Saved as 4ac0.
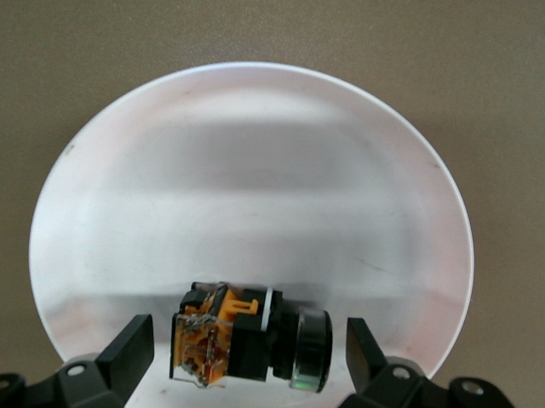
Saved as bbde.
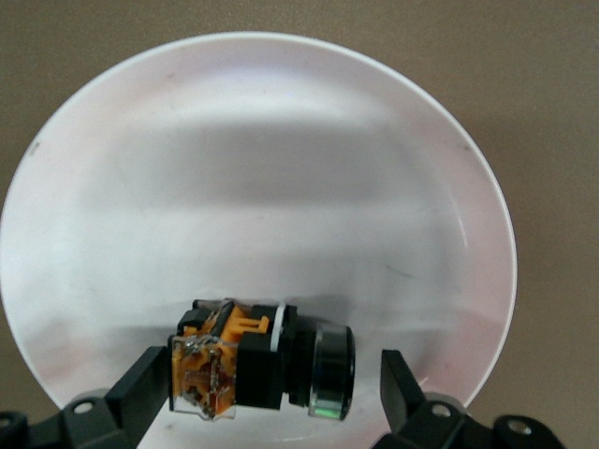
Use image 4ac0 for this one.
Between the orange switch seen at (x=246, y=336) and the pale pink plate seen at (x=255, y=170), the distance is 2.7 inches.
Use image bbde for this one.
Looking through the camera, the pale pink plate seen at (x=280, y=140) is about 5.2 inches away.
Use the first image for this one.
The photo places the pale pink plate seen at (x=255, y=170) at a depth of 5.6 inches.
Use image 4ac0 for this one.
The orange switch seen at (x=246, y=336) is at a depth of 5.3 inches.
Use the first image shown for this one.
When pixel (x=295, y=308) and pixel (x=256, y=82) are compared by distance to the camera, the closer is pixel (x=256, y=82).
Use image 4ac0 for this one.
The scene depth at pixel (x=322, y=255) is 6.1 inches.
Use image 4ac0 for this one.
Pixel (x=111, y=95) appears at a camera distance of 5.3 inches.
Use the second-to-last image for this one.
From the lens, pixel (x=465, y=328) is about 6.6 inches away.
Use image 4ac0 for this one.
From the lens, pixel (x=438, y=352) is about 5.8 inches away.
